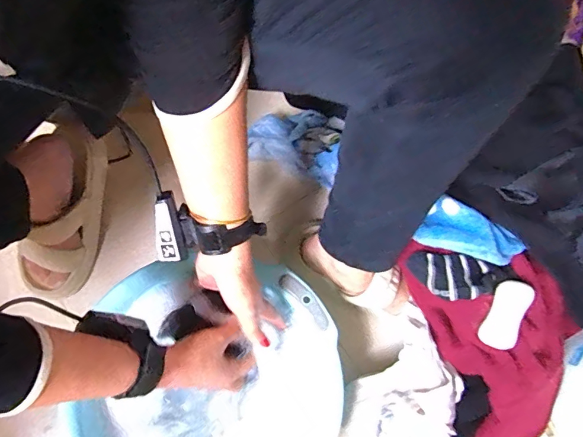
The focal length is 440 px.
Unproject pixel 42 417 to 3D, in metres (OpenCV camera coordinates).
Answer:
(-0.335, 0.267, 0.590)

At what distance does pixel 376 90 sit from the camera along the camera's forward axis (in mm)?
292

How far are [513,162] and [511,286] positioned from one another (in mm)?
166

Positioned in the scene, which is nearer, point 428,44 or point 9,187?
point 428,44

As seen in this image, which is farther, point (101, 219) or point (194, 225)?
point (101, 219)

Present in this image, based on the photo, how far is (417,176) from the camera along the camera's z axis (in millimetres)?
377

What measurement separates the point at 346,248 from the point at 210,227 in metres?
0.174

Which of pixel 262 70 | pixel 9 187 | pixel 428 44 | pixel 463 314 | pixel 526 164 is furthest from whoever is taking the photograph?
pixel 526 164

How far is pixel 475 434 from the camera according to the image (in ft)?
1.718

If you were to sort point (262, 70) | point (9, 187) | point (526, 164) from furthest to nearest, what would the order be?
point (526, 164)
point (9, 187)
point (262, 70)

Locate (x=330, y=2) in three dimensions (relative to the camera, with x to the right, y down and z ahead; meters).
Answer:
(0.026, -0.142, 0.289)

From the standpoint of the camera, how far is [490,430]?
0.514m

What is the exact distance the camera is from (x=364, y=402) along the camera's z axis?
555 millimetres

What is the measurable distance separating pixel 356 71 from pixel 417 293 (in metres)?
0.356

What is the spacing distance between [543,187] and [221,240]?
456mm

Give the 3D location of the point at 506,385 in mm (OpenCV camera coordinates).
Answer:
(249, 194, 508)

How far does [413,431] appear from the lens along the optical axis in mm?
532

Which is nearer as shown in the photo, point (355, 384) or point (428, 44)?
point (428, 44)

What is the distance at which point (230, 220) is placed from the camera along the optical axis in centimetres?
41.3

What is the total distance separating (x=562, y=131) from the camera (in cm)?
64.2

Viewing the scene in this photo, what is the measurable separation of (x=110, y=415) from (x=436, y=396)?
39.5cm

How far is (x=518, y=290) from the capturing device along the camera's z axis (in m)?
0.535

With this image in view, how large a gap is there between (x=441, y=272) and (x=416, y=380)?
137mm
